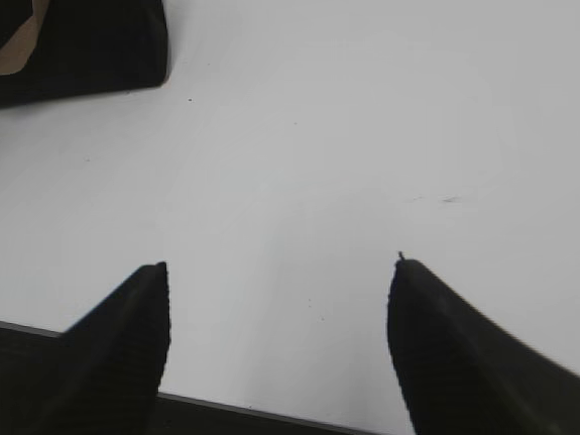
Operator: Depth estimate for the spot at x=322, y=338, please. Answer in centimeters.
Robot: ~33.0 centimeters.
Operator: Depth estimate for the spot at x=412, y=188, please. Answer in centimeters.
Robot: ~39.5 centimeters.
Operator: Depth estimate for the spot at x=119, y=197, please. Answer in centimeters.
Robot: ~38.2 centimeters.
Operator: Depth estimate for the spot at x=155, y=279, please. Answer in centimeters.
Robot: ~10.7 centimeters.
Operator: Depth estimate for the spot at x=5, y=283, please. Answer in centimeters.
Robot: ~34.3 centimeters.
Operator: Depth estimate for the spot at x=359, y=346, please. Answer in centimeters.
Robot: ~32.9 centimeters.
